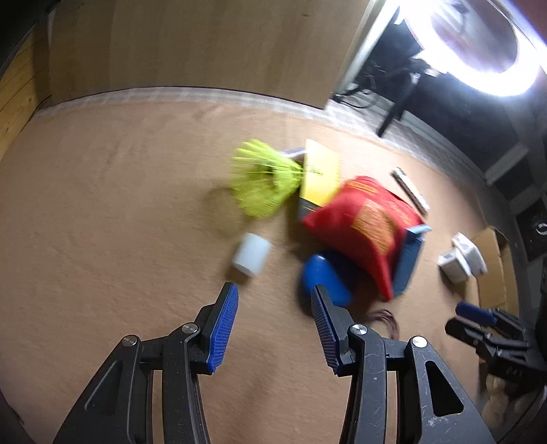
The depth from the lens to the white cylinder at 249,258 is 15.6 centimeters.
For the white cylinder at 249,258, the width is 2.3 centimeters.
